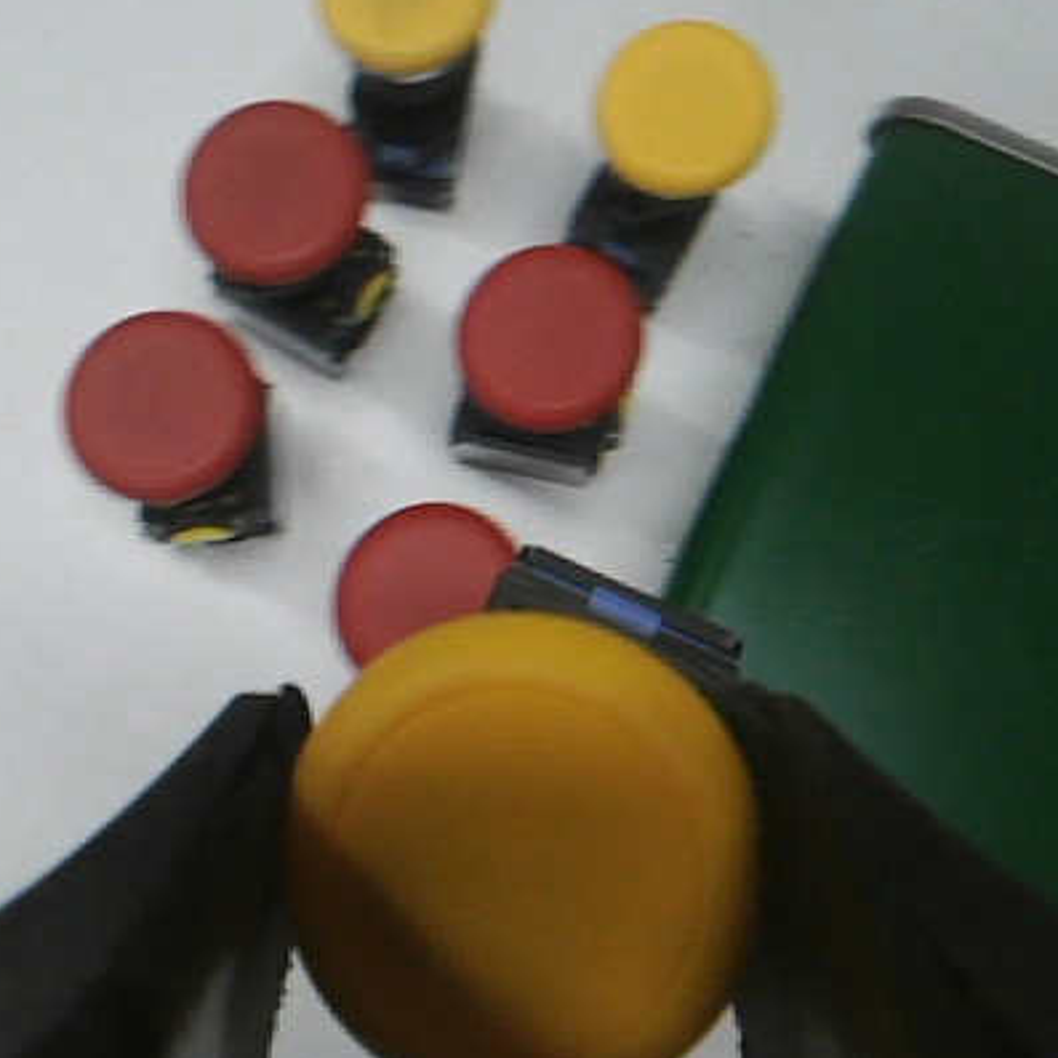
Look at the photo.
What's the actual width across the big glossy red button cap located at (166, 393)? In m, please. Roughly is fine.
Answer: 0.04 m
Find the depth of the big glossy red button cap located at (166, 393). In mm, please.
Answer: 255 mm
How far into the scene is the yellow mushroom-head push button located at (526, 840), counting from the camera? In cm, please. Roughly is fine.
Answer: 10 cm
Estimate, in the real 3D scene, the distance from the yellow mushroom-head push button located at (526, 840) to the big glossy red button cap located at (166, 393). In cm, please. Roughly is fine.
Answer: 17 cm
